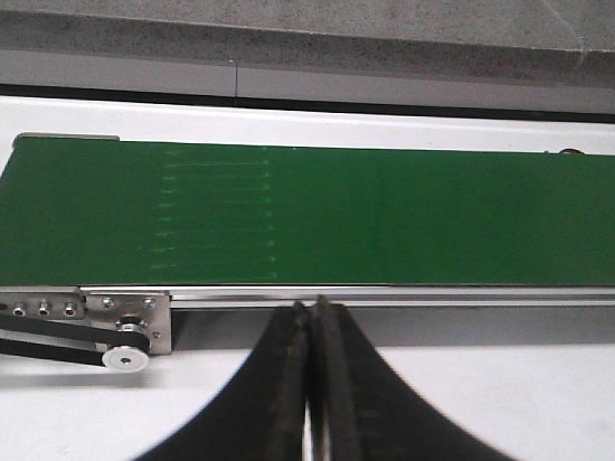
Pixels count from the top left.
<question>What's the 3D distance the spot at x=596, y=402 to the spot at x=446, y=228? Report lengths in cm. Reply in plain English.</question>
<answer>The segment joining the spot at x=596, y=402 and the spot at x=446, y=228 has a length of 16 cm.</answer>
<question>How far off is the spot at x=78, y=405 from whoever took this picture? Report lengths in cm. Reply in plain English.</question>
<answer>The camera is separated from the spot at x=78, y=405 by 36 cm.</answer>
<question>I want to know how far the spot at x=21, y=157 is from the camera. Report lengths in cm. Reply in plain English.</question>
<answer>The camera sees the spot at x=21, y=157 at a depth of 41 cm.</answer>
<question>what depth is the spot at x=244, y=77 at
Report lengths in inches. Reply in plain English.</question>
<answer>Looking through the camera, the spot at x=244, y=77 is about 23 in away.</answer>
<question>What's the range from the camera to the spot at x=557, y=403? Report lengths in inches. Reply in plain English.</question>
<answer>The estimated depth of the spot at x=557, y=403 from the camera is 16 in.</answer>
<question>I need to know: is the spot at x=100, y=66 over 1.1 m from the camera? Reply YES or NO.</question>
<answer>NO.</answer>
